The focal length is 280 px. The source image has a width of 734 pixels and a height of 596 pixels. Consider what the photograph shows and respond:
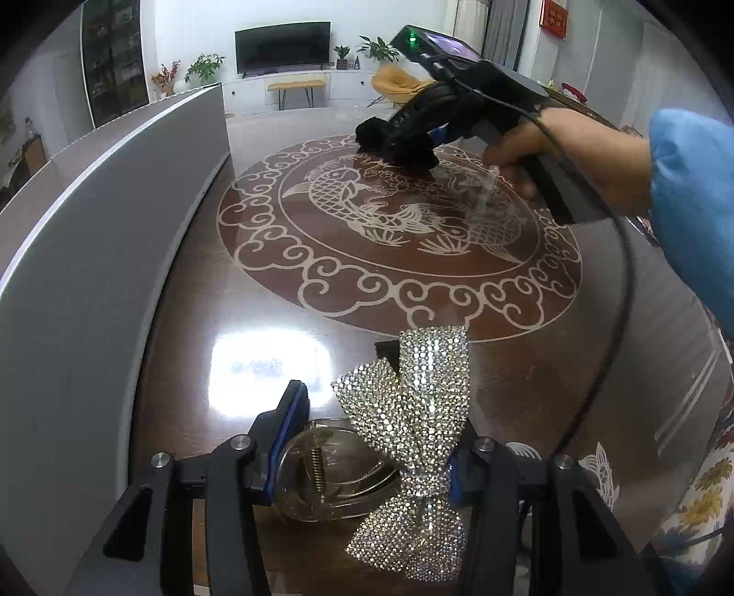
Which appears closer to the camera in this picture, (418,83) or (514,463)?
(514,463)

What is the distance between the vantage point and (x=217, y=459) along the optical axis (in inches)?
2.67

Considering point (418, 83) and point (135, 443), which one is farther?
point (418, 83)

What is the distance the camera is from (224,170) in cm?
28.2

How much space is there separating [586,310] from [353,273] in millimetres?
199

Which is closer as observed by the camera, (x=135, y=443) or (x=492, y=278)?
(x=135, y=443)

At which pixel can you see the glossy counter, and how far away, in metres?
(193,321), 0.160 metres

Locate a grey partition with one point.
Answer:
(92,220)

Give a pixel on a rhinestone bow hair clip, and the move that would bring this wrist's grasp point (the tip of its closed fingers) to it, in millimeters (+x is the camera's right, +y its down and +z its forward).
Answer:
(413,413), offset (18, -3, -41)

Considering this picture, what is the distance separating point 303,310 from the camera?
167mm

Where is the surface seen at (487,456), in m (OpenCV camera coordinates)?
(0.038, 0.042, 0.071)

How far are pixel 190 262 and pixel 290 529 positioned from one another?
0.194 m

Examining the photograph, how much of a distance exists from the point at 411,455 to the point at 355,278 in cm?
12.5

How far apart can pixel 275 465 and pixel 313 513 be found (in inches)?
1.44

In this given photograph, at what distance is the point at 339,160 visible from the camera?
286mm

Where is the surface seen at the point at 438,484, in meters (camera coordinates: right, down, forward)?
(0.024, 0.051, 0.073)

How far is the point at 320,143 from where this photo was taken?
0.325 m

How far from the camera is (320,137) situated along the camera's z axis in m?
0.338

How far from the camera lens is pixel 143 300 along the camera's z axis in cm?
14.0

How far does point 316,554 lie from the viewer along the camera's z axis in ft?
0.297
